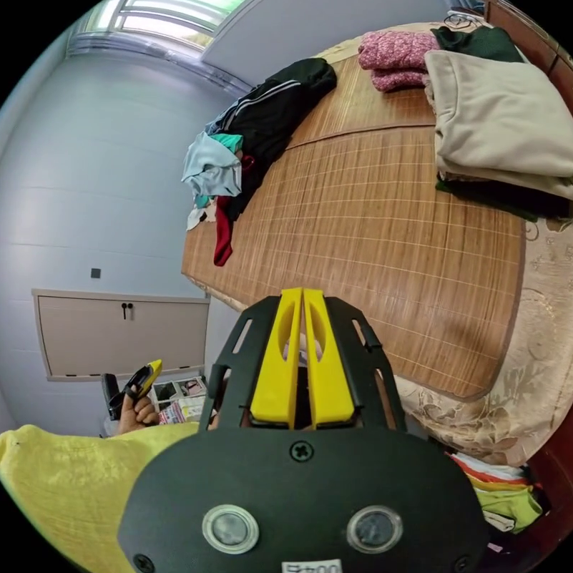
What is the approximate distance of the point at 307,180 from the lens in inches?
31.61

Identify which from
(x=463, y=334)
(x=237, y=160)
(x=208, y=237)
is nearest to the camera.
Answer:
(x=463, y=334)

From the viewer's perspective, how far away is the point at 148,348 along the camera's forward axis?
2.555m

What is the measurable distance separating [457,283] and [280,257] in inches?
26.42

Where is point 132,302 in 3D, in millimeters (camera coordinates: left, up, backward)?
(2093, -174, -2284)

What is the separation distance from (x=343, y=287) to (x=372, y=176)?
39.7 centimetres

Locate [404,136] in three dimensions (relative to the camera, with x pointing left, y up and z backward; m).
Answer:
(-0.384, 0.524, -0.499)

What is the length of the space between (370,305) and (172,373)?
346.2cm

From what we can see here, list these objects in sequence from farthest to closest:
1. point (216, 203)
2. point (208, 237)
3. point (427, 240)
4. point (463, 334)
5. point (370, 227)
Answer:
point (208, 237) → point (216, 203) → point (370, 227) → point (427, 240) → point (463, 334)

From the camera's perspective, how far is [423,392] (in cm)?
40.4

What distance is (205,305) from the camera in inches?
116.12

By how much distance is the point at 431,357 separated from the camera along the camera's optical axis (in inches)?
16.18

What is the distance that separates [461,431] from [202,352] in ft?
11.374

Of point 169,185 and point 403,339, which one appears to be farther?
point 169,185

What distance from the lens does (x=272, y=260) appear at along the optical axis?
904mm

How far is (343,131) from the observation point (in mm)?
679

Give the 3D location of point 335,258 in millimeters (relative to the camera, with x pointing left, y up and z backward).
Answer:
(-167, 97, -667)

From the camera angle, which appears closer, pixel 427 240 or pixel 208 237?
pixel 427 240

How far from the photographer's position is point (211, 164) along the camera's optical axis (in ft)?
3.254

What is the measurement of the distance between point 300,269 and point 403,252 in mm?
391

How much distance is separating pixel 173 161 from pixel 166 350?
2.668 m

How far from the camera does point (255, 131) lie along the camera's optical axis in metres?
0.899

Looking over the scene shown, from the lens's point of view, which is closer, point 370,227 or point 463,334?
point 463,334
